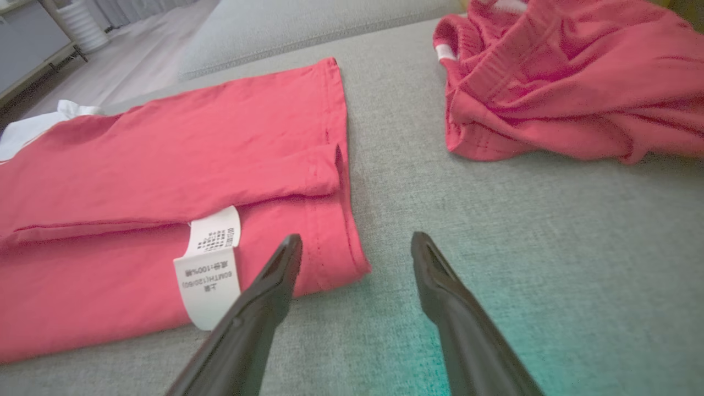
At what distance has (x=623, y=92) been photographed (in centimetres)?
11.5

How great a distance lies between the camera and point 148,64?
5.528ft

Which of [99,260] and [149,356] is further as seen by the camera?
[99,260]

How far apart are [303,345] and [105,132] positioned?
0.266m

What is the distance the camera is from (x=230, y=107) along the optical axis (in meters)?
0.220

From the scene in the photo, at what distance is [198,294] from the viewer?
11.3 cm

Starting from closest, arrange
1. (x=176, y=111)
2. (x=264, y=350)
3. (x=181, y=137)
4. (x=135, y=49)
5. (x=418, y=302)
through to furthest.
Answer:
1. (x=264, y=350)
2. (x=418, y=302)
3. (x=181, y=137)
4. (x=176, y=111)
5. (x=135, y=49)

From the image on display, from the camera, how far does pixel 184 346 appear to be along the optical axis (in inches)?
4.56

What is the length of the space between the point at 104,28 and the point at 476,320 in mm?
4384

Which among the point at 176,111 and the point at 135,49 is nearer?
the point at 176,111

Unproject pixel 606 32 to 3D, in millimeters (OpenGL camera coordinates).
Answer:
(142, 105, -142)

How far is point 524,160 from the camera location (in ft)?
0.465

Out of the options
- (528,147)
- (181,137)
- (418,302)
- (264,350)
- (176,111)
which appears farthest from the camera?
(176,111)

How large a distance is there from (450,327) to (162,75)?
77.82 inches

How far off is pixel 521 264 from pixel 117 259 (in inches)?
7.76

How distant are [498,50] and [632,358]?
138mm

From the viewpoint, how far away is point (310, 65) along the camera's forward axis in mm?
237

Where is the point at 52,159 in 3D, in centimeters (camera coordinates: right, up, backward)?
(-26.1, 5.2, -22.2)

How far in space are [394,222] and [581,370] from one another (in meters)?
0.089

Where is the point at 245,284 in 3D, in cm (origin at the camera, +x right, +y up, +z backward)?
(-4.6, -2.8, -11.5)

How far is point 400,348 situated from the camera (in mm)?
104

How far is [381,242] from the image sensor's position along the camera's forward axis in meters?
0.128

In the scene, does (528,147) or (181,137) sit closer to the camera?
(528,147)
